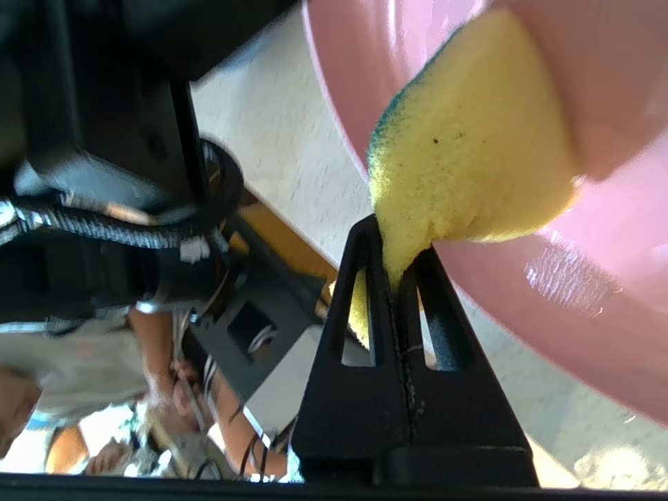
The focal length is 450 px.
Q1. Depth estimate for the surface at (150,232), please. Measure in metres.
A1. 0.139 meters

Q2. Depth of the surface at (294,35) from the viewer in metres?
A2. 0.351 meters

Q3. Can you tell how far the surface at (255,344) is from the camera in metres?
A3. 0.492 meters

